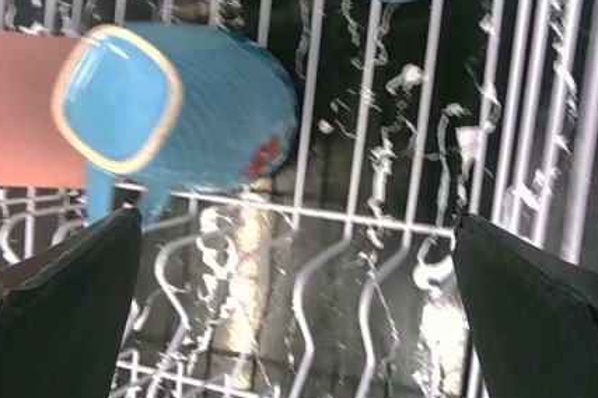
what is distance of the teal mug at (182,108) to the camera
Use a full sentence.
In this image, the depth of the teal mug at (182,108) is roughly 7.9 inches.
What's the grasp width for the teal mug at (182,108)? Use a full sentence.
To fit around the teal mug at (182,108), the fingers should spread 3.0 inches.
